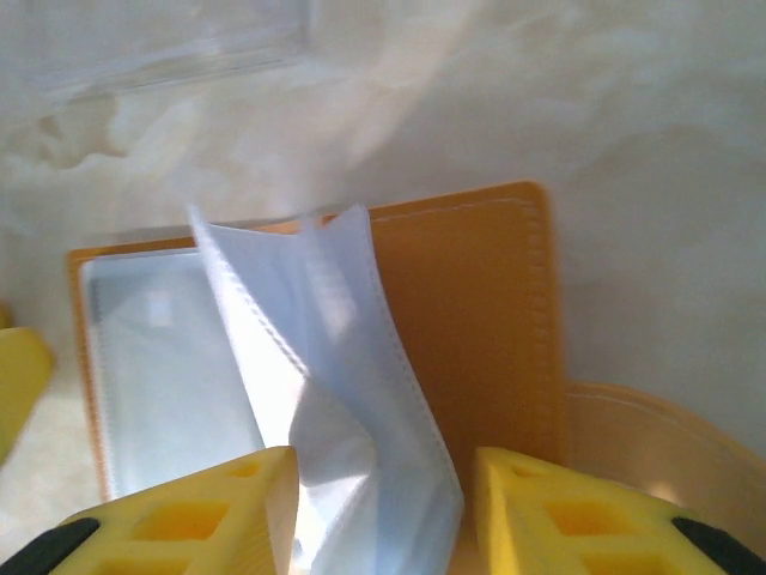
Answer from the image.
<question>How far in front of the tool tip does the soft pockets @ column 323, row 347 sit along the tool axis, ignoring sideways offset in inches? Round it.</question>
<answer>around 1 inch</answer>
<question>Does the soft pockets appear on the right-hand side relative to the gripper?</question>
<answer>no</answer>
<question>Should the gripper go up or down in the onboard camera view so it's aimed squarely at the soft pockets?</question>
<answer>up</answer>
